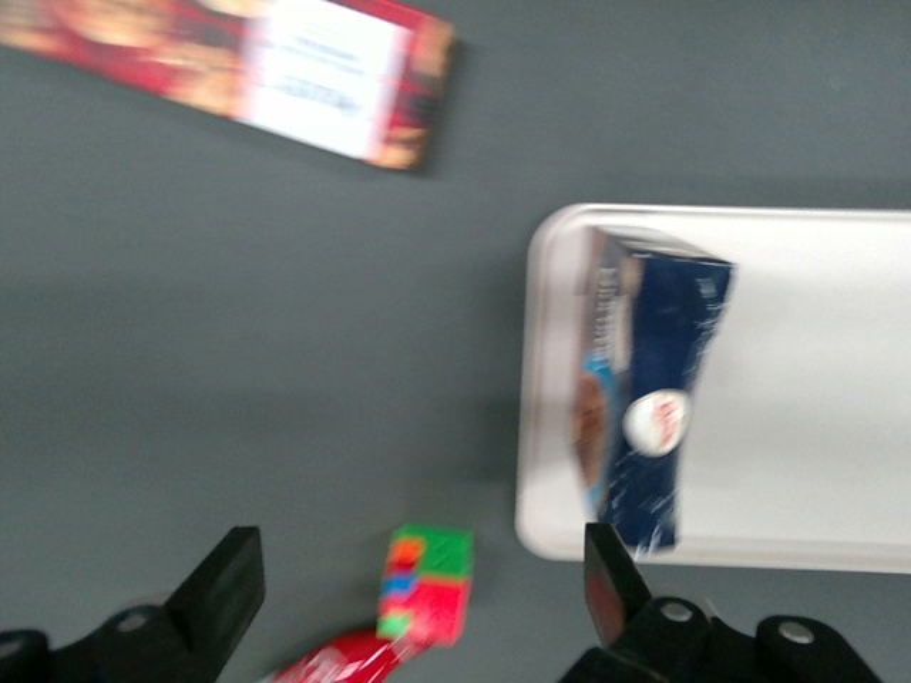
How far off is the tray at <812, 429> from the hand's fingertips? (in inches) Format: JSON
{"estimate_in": 12}

